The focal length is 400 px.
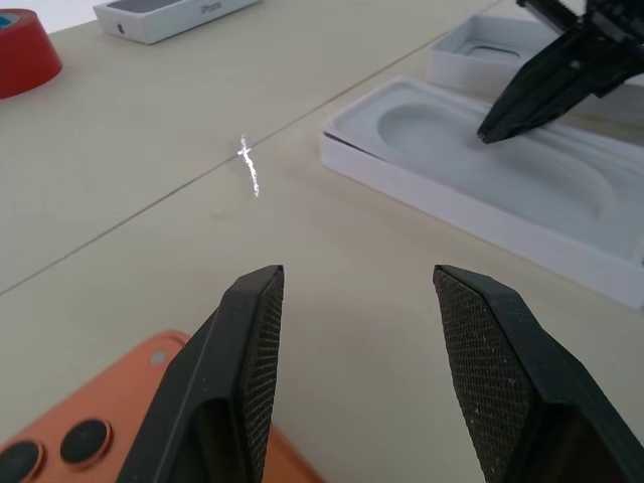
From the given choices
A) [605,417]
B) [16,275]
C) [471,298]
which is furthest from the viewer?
[16,275]

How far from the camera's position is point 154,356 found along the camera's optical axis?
5.85 inches

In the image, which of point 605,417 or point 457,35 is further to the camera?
point 457,35

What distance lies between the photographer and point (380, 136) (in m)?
0.241

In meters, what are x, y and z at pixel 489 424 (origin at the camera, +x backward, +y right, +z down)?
(-0.070, 0.029, 0.032)

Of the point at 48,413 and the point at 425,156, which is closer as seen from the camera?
the point at 48,413

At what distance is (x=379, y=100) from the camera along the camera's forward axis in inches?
10.50

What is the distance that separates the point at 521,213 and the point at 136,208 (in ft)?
0.696

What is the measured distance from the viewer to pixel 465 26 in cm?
34.4

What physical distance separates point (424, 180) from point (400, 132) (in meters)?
0.064

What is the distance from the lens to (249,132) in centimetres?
28.6

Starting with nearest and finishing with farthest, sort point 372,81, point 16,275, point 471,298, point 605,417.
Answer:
1. point 605,417
2. point 471,298
3. point 16,275
4. point 372,81

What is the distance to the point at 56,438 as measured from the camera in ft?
0.428

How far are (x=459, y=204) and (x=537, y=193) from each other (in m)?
0.047

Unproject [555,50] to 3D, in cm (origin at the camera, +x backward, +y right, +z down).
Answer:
(-21.8, 12.9, -10.8)

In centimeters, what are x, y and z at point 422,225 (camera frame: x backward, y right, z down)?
(-20.7, 5.2, -1.0)

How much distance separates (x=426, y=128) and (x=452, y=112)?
0.066 ft

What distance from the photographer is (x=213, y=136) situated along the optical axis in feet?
0.939

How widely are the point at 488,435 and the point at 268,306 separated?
0.153 ft

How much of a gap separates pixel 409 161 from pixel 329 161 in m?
0.050

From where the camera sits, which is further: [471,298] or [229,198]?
[229,198]

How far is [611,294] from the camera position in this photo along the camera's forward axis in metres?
0.167

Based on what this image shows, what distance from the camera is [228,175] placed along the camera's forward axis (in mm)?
251
